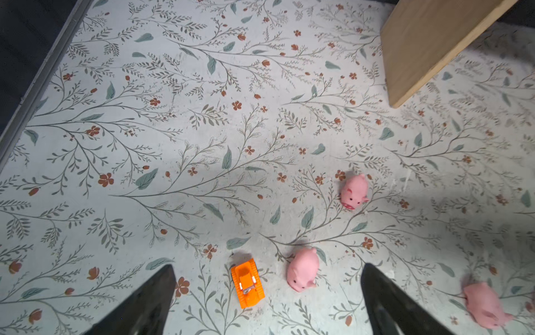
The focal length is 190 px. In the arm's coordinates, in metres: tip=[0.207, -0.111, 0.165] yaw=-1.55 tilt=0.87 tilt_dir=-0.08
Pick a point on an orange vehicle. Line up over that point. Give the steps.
Orange vehicle: at (246, 277)
Going straight down, the gripper lands at: (252, 262)
Offset right in the image ≈ -0.008 m
Offset up in the image ≈ -0.013 m
Image right, in the arm's axes = (cos(yaw), sin(yaw)) = (cos(-1.55), sin(-1.55)) = (0.021, -1.000)
Image up, in the arm's axes = (-sin(yaw), cos(yaw)) = (1.000, 0.021)
Move = offset right * image right + offset up * image up = -0.008 * (0.021, -1.000) + (-0.013) * (1.000, 0.021) = (-0.013, 0.008) m
Goal = tip + move = (0.207, -0.111) + (-0.013, 0.008) = (0.194, -0.103) m
Distance to move = sqrt((-0.013)^2 + 0.008^2) = 0.015 m
Lined up before the move (within 0.02 m)? 0.015 < 0.02, so yes
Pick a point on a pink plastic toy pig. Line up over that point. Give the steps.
Pink plastic toy pig: at (303, 267)
Going straight down, the gripper lands at: (252, 262)
Offset right in the image ≈ 0.059 m
Offset up in the image ≈ -0.005 m
Image right, in the arm's axes = (cos(yaw), sin(yaw)) = (cos(-1.55), sin(-1.55)) = (0.021, -1.000)
Image up, in the arm's axes = (-sin(yaw), cos(yaw)) = (1.000, 0.021)
Move = offset right * image right + offset up * image up = 0.059 * (0.021, -1.000) + (-0.005) * (1.000, 0.021) = (-0.004, -0.059) m
Goal = tip + move = (0.207, -0.111) + (-0.004, -0.059) = (0.203, -0.170) m
Distance to move = sqrt((-0.004)^2 + (-0.059)^2) = 0.059 m
Lined up before the move (within 0.02 m)? 0.059 >= 0.02, so no
